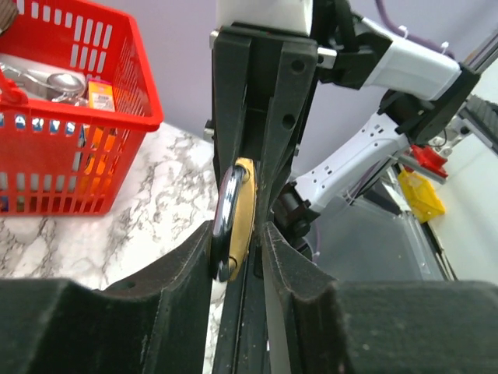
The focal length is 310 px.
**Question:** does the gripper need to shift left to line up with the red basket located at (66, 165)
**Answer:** yes

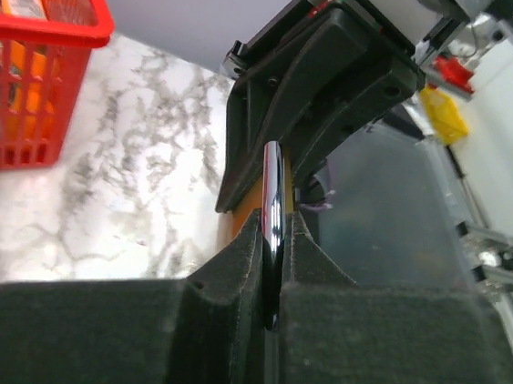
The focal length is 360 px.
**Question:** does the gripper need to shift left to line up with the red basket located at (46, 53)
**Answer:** yes

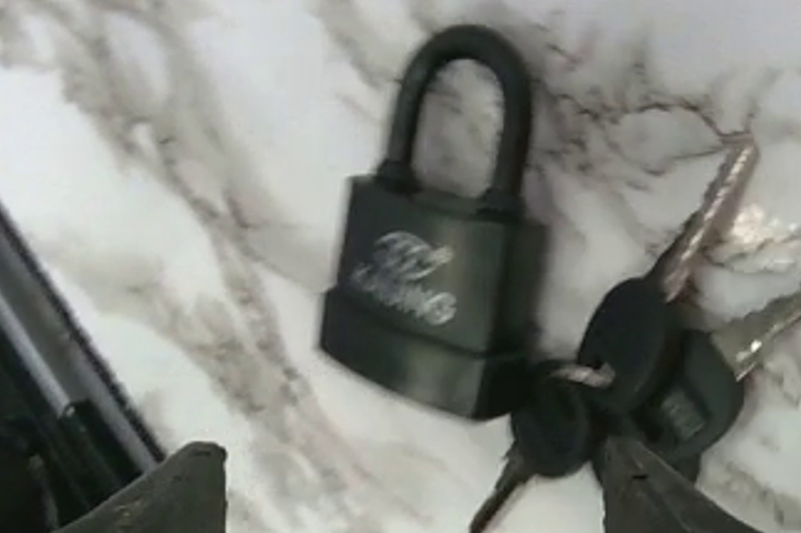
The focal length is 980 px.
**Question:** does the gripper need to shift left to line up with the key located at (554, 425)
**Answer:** no

